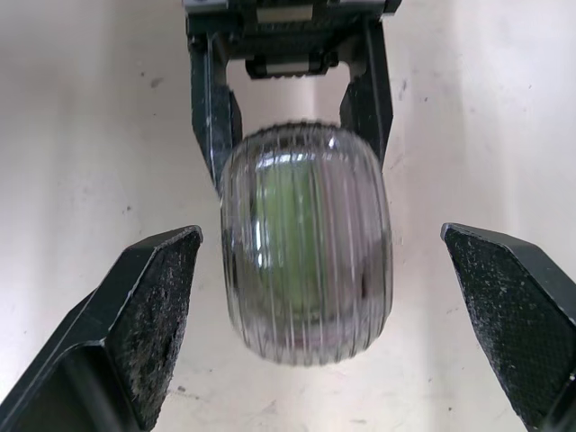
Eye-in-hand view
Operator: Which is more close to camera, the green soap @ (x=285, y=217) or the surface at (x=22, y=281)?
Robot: green soap @ (x=285, y=217)
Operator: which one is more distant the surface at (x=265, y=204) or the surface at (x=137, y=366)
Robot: surface at (x=265, y=204)
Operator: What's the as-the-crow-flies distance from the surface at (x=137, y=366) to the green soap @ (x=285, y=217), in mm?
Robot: 44
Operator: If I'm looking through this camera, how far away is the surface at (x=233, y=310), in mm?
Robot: 91
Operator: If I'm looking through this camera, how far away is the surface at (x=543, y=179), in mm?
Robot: 188
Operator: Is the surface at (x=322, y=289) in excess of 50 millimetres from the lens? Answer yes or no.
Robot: yes
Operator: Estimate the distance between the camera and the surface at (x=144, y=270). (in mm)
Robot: 69
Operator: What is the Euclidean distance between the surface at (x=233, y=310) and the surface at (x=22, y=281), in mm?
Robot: 166
